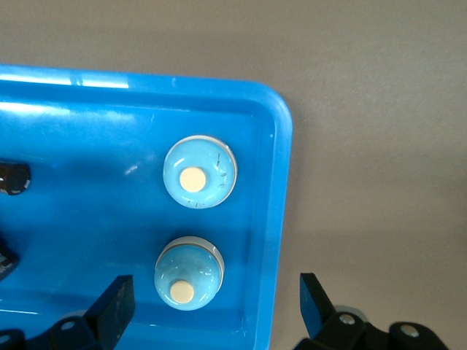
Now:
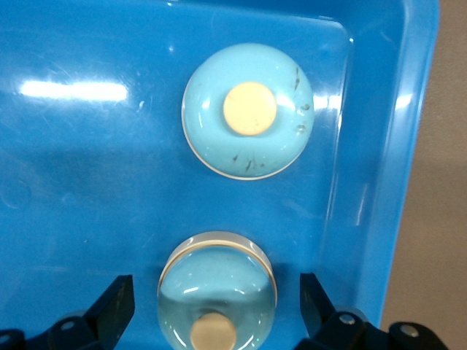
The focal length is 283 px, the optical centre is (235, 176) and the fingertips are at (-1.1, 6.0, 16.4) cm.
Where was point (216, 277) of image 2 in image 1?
[184, 262]
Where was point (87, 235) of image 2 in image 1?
[114, 240]
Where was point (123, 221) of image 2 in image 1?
[134, 231]
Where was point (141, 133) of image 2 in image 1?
[143, 181]
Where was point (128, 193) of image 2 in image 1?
[137, 216]
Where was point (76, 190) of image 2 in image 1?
[106, 215]
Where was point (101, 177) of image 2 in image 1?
[121, 207]
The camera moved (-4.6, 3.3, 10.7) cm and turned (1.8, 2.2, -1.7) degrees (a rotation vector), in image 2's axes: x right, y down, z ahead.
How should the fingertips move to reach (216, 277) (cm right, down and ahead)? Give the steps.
Same point in image 1: (184, 262)
Lens distortion: small
Without the rotation = (184, 262) rotated by (-1.8, -2.2, 1.7) degrees = (169, 271)
Shift in x = 169 − 216 = -47 px
Pixels from centre = 169 − 235 = -66 px
Depth = (focal length × move right − pixels from centre × move ahead) / shift = (283 × (-4.6) − (-66) × 10.7) / (-47) = (-1301.8 − (-706.2)) / (-47) = -595.6 / (-47) = 12.7 cm
Right of the camera = (x − centre x) × depth / focal length = (216 − 235) × 12.7 / 283 = -0.9 cm
Down from the camera = (y − centre y) × depth / focal length = (277 − 176) × 12.7 / 283 = 4.5 cm
From the fingertips = (right, down, depth) − fingertips = (-0.9, 4.5, 12.7) − (-1.1, 6.0, 16.4) = (0.2, -1.5, -3.7) cm
Between the fingers? no
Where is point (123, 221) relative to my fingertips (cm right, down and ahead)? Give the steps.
Same point in image 1: (134, 231)
Lens distortion: small
Without the rotation = (134, 231) rotated by (-1.8, -2.2, 1.7) degrees = (119, 238)
Shift in y = 238 − 221 = 17 px
Pixels from centre = 238 − 176 = 62 px
Depth = (focal length × move down − pixels from centre × move ahead) / shift = (283 × 3.3 − 62 × 10.7) / 17 = (933.9 − 663.4) / 17 = 270.5 / 17 = 15.9 cm
Right of the camera = (x − centre x) × depth / focal length = (123 − 235) × 15.9 / 283 = -6.3 cm
Down from the camera = (y − centre y) × depth / focal length = (221 − 176) × 15.9 / 283 = 2.5 cm
From the fingertips = (right, down, depth) − fingertips = (-6.3, 2.5, 15.9) − (-1.1, 6.0, 16.4) = (-5.2, -3.5, -0.5) cm
Between the fingers? no
